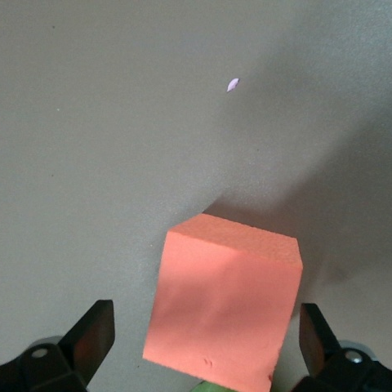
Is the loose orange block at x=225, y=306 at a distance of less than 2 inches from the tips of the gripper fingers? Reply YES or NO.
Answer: YES.
